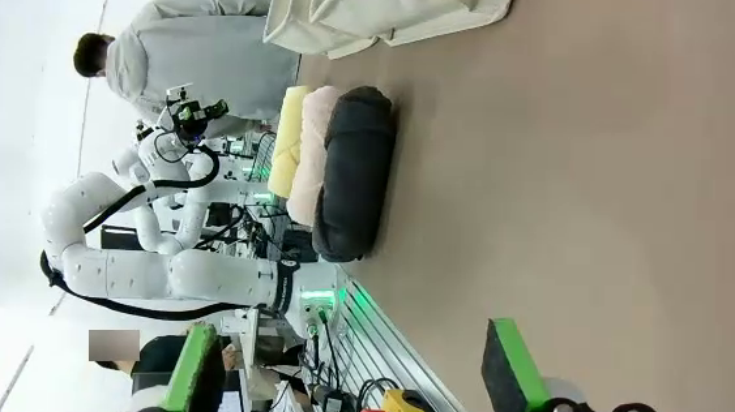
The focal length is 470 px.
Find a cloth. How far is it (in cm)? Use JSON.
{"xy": [317, 104], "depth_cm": 69.7}
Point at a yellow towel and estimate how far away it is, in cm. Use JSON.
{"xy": [286, 150], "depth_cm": 89.5}
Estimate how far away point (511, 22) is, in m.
0.365
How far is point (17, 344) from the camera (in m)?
3.585
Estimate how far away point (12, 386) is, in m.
3.018
